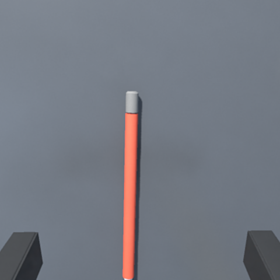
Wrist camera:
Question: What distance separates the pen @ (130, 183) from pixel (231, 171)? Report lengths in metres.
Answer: Best guess: 0.065 metres.

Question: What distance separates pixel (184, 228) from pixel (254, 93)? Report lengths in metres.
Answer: Best guess: 0.097 metres.

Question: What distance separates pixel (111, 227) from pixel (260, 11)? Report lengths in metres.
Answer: Best guess: 0.160 metres.

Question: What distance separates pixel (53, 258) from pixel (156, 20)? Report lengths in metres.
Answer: Best guess: 0.162 metres.

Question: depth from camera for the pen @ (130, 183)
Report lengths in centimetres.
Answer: Roughly 18.4 centimetres from the viewpoint.

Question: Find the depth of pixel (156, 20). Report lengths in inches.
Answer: I'd estimate 6.8 inches.

